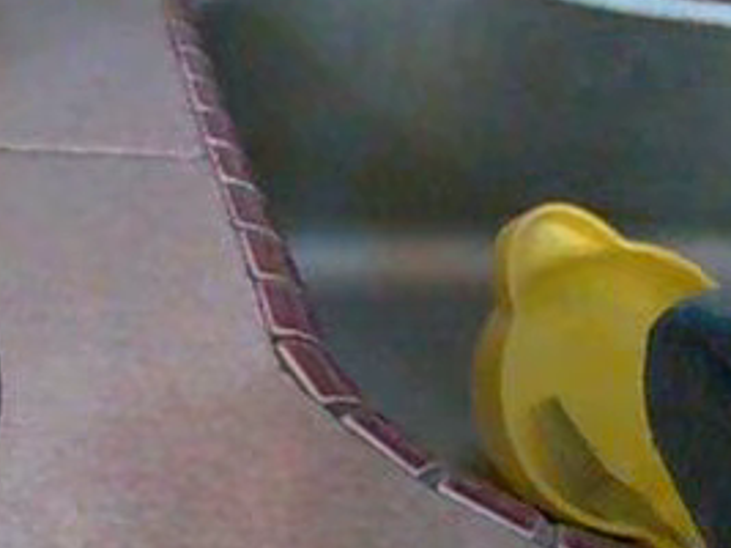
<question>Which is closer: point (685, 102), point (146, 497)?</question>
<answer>point (146, 497)</answer>
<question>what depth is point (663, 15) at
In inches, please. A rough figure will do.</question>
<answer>19 in</answer>
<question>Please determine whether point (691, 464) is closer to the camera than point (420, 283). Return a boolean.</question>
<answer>true</answer>
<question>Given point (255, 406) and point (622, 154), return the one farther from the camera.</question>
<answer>point (622, 154)</answer>
